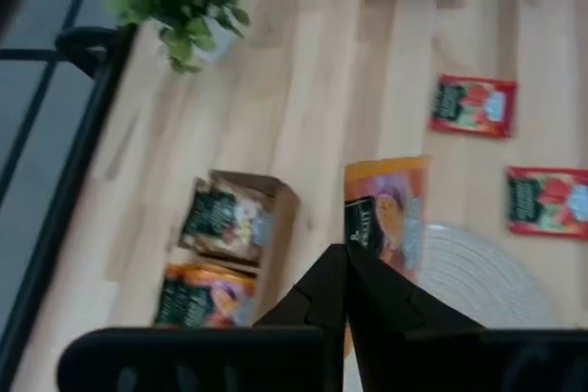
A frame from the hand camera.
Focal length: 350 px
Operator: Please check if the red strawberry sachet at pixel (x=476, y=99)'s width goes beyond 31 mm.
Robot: yes
